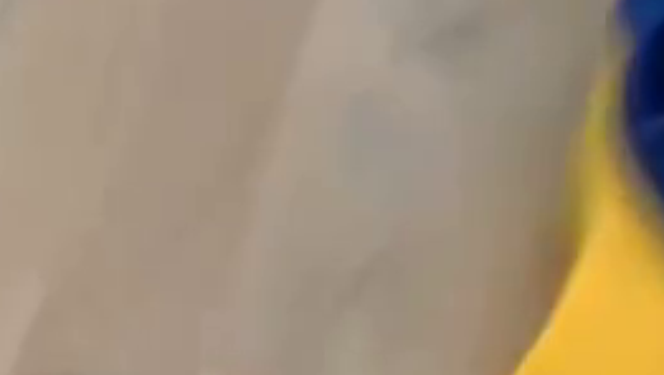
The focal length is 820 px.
### For the point at (282, 127) and the yellow cup at (617, 366), which is farther from the camera?
a: the point at (282, 127)
b: the yellow cup at (617, 366)
a

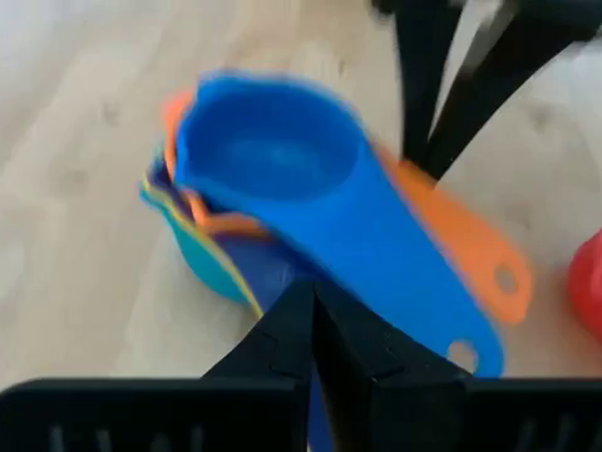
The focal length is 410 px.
### For the point at (74, 284) and the dark blue handle at (275, 279), which is farther from the camera?
a: the point at (74, 284)
b: the dark blue handle at (275, 279)
a

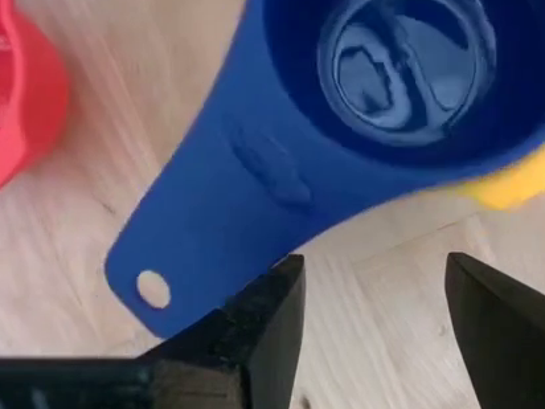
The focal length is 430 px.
### For the dark blue cup at (417, 82) and the point at (486, 407), which is farther from the camera?
a: the point at (486, 407)
b: the dark blue cup at (417, 82)
b

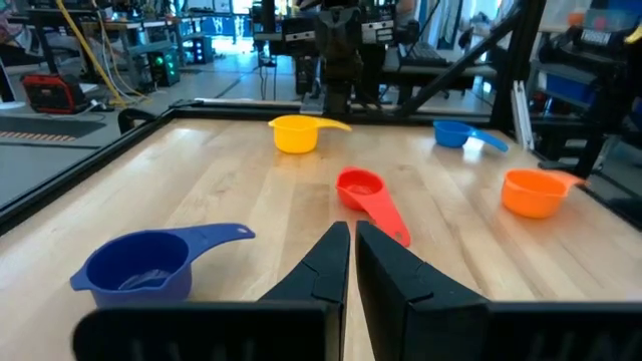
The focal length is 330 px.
### For the point at (75, 67) and the red cup at (361, 186), which is farther from the camera?
a: the red cup at (361, 186)
b: the point at (75, 67)
b

